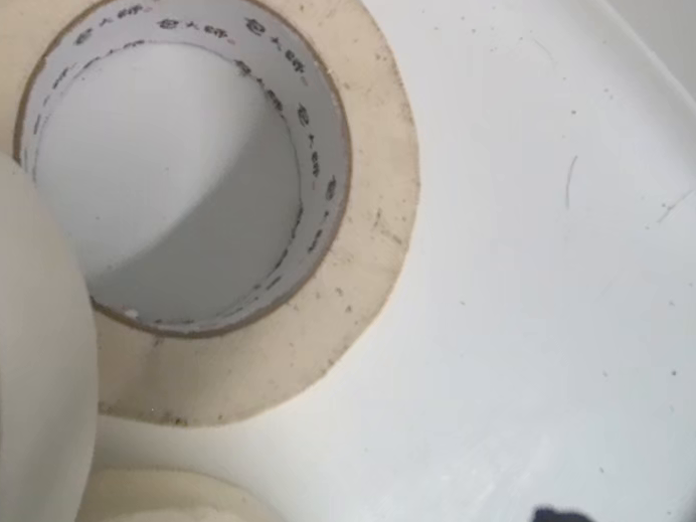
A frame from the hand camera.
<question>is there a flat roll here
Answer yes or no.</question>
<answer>yes</answer>
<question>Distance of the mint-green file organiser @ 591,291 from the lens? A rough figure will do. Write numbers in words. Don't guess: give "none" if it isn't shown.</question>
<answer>none</answer>
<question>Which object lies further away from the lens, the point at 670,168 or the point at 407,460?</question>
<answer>the point at 670,168</answer>
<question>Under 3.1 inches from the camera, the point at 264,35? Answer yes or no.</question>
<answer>no</answer>
